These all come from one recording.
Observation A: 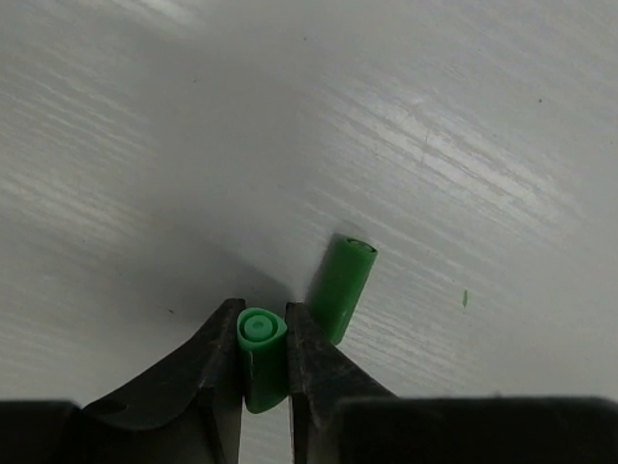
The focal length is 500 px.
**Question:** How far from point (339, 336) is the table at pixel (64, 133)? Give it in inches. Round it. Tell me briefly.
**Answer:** Somewhere around 4 inches.

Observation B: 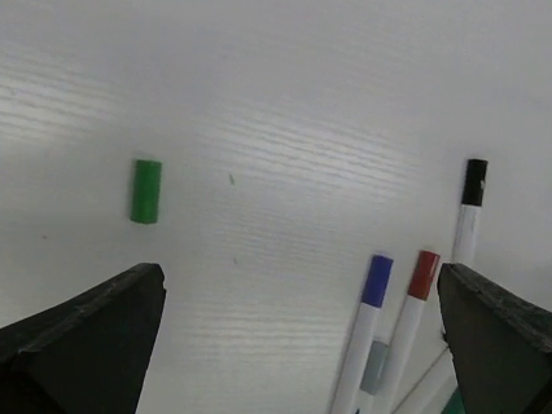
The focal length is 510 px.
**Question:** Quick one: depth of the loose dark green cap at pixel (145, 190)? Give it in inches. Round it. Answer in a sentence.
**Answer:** The camera is 10 inches from the loose dark green cap at pixel (145, 190).

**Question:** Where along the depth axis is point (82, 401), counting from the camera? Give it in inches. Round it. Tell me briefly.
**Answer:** About 4 inches.

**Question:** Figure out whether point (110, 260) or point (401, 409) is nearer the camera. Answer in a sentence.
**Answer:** Point (110, 260) is closest.

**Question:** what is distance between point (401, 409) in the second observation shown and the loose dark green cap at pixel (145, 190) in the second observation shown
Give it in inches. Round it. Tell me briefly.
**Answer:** Best guess: 8 inches.

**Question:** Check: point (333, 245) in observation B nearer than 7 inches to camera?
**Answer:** No.

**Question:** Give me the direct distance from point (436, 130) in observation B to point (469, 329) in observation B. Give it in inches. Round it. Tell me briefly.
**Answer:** About 8 inches.

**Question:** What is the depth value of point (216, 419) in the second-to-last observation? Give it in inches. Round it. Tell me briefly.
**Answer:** 3 inches or so.

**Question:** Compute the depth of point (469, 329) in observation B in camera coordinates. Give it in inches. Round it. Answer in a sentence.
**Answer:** It's roughly 5 inches from the lens.

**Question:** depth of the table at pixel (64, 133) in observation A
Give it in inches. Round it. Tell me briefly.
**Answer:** About 5 inches from the camera.

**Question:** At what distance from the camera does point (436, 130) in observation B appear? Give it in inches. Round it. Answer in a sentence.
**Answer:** Its depth is about 12 inches.

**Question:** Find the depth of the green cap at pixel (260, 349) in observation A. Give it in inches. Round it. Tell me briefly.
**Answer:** Looks like 5 inches.

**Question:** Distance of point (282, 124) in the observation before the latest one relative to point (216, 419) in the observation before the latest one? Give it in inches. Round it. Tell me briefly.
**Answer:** approx 3 inches

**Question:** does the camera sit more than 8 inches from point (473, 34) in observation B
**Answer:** Yes.

